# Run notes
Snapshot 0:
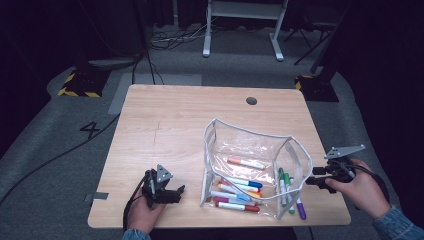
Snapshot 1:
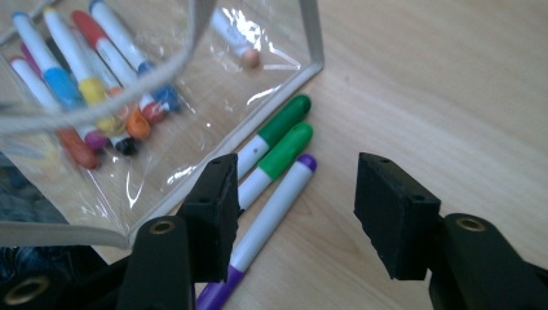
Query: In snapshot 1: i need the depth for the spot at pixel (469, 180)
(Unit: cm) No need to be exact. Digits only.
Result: 19
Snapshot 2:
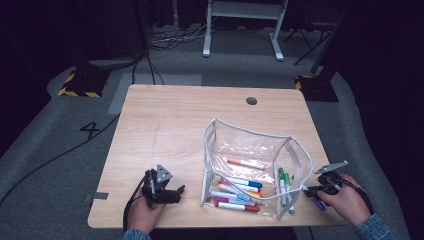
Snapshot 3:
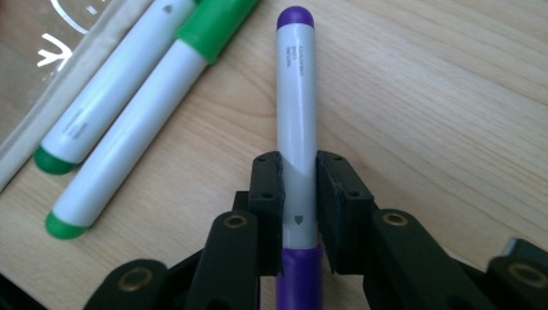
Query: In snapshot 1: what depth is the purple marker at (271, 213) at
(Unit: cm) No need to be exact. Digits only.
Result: 19
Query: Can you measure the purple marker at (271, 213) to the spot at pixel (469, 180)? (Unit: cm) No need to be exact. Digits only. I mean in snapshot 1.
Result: 14
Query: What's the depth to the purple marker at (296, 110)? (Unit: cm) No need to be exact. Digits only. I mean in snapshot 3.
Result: 9
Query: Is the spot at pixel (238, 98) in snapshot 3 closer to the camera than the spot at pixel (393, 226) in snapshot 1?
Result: No.
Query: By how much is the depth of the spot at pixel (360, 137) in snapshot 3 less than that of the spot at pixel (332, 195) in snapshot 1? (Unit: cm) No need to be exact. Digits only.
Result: 9
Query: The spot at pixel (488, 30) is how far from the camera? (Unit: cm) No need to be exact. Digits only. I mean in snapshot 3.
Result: 11
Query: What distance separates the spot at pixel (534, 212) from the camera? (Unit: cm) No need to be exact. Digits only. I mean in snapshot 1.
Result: 18
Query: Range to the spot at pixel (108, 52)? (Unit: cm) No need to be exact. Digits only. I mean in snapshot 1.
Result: 23
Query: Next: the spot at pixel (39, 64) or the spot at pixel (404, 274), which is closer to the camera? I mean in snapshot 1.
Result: spot at pixel (404, 274)
